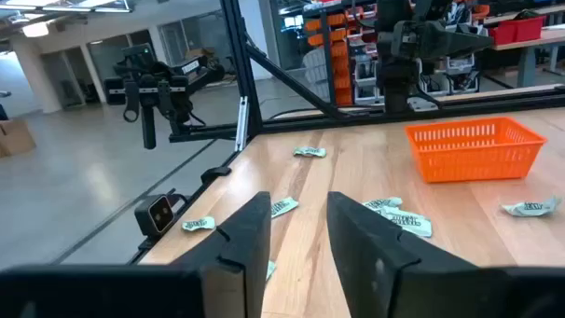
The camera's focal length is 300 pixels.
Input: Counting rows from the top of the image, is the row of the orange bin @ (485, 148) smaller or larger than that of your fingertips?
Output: The row number is smaller for the orange bin @ (485, 148).
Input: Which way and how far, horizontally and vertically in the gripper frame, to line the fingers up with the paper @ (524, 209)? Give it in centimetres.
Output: You'd move 27.5 centimetres right and 12.2 centimetres down.
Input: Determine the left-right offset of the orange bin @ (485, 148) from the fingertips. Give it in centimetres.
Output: Best guess: 26.8 centimetres right.
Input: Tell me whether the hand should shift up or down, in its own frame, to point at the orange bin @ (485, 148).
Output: It's down.
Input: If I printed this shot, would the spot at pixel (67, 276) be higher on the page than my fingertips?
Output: No.
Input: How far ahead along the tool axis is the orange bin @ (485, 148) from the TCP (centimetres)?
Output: The orange bin @ (485, 148) is 26.9 centimetres ahead.
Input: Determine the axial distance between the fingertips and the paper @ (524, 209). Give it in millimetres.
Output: About 196 millimetres.
